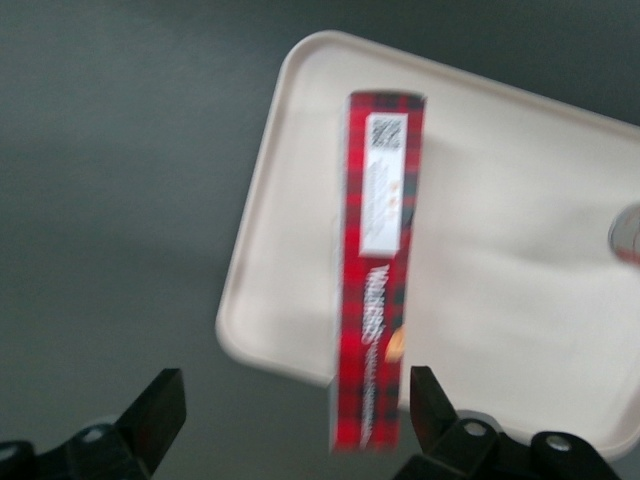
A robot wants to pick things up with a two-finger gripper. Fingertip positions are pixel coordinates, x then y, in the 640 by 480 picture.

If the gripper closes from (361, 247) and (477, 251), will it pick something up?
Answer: No

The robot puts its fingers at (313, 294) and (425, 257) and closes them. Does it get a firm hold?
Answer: Yes

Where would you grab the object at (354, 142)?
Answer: [[320, 270], [416, 274]]

